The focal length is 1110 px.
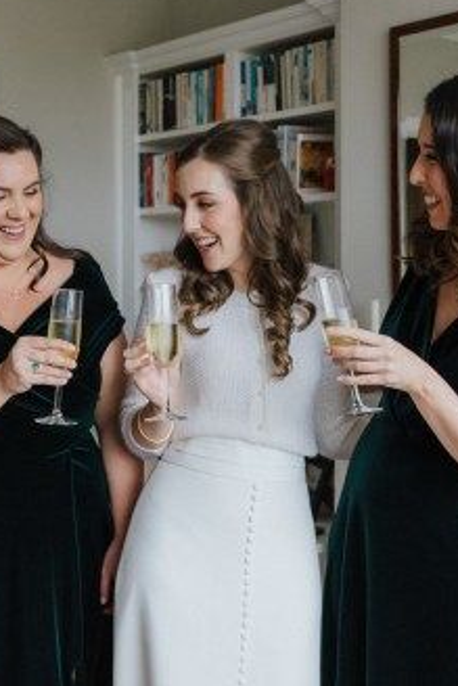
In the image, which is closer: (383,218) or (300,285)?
(300,285)

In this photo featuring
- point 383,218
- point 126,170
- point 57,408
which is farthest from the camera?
point 126,170

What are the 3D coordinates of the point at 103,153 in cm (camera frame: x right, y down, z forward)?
(-57, -86, 497)

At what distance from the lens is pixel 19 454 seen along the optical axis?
6.38 ft

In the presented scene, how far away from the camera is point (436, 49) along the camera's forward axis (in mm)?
3338

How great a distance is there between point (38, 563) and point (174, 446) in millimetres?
320

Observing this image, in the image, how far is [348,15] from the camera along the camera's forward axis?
3.64 meters

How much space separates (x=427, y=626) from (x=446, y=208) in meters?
0.62

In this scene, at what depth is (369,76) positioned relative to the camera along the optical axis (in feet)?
11.8

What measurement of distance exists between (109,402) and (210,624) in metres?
0.49

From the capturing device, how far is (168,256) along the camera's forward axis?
4.76 m

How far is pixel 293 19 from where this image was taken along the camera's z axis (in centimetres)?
403

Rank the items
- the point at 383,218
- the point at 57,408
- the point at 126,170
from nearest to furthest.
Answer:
the point at 57,408 < the point at 383,218 < the point at 126,170

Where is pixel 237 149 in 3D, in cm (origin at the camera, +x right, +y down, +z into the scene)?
(1, -33, 186)

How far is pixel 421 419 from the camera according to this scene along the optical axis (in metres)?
1.68

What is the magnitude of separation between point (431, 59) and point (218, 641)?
7.04 feet

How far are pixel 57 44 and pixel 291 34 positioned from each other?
4.04ft

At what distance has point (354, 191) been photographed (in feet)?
12.1

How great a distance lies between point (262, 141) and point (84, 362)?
1.69 feet

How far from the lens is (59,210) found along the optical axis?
4834 millimetres

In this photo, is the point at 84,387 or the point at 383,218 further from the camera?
the point at 383,218

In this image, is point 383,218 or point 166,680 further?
point 383,218

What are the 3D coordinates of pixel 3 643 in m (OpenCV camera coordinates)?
(-0.39, 0.52, 1.94)
